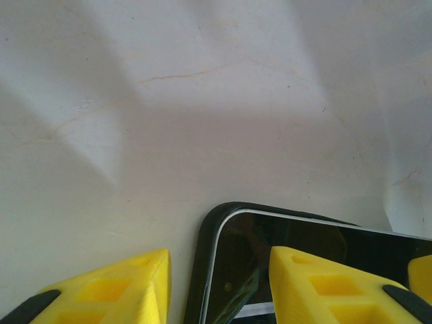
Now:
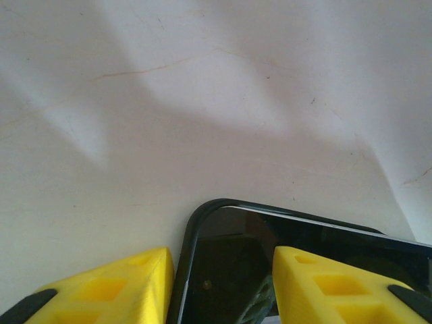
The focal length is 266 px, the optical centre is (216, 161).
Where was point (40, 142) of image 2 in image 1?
[98, 139]
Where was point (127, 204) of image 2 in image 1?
[173, 198]
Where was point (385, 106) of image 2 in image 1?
[380, 116]
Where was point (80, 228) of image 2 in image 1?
[133, 220]
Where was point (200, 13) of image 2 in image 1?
[233, 23]
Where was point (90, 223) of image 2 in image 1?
[141, 215]
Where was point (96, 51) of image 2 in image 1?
[146, 54]
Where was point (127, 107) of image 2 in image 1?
[173, 109]
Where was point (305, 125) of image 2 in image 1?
[317, 131]
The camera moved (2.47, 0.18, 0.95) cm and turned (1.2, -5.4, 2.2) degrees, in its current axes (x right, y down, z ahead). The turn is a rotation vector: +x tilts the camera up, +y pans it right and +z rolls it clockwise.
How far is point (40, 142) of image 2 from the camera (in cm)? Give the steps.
Same point in image 1: (98, 139)
Lens distortion: small
With the camera's turn undone = (98, 139) rotated by (-1.2, 5.4, -2.2) degrees = (126, 149)
Parallax in x = 126 − 40 = 86 px
Pixels from centre = 126 − 216 = -90 px
Depth = (focal length × move right − pixels from centre × move ahead) / parallax = (266 × 2.47 − (-90) × 0.95) / 86 = (657.02 − (-85.5)) / 86 = 742.52 / 86 = 8.6 cm
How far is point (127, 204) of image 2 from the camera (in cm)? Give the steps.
Same point in image 1: (173, 198)
Lens distortion: small
With the camera's turn undone = (173, 198) rotated by (-1.2, 5.4, -2.2) degrees = (200, 204)
Parallax in x = 200 − 127 = 73 px
Pixels from centre = 200 − 216 = -16 px
Depth = (focal length × move right − pixels from centre × move ahead) / parallax = (266 × 2.47 − (-16) × 0.95) / 73 = (657.02 − (-15.2)) / 73 = 672.22 / 73 = 9.2 cm
